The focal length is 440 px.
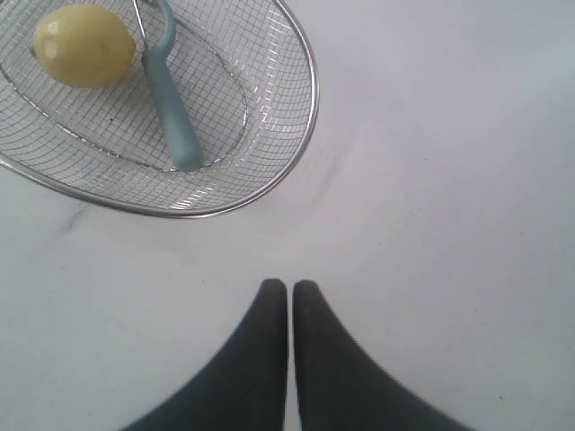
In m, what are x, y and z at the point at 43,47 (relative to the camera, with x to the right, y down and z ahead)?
(-0.163, -0.100, 0.300)

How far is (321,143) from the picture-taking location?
39.1 cm

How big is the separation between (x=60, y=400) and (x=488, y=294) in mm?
356

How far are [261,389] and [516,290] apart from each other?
1.320 ft

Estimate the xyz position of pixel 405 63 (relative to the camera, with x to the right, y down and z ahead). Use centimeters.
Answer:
(11.3, -12.6, 42.2)

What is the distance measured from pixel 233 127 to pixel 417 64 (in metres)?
0.19

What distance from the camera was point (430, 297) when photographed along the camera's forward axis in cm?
38.9

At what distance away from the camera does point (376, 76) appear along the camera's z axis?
413mm

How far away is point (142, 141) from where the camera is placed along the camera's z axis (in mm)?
355

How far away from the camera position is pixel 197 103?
14.58 inches

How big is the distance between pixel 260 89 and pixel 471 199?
8.57 inches

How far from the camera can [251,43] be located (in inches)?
14.39

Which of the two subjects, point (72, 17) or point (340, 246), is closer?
point (72, 17)

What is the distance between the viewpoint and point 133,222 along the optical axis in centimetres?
34.7

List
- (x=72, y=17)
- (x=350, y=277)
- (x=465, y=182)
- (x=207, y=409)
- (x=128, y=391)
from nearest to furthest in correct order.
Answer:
(x=207, y=409), (x=72, y=17), (x=128, y=391), (x=350, y=277), (x=465, y=182)

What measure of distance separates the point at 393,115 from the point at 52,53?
28.0cm

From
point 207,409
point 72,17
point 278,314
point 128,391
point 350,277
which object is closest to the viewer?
point 207,409

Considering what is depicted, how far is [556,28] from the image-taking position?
18.35 inches

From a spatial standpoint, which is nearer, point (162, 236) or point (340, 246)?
point (162, 236)

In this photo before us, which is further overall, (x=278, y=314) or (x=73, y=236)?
(x=73, y=236)

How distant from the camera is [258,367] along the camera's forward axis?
77 mm

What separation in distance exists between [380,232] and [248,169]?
13.0 centimetres

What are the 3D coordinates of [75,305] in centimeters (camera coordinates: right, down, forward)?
(-15.6, 8.1, 33.0)
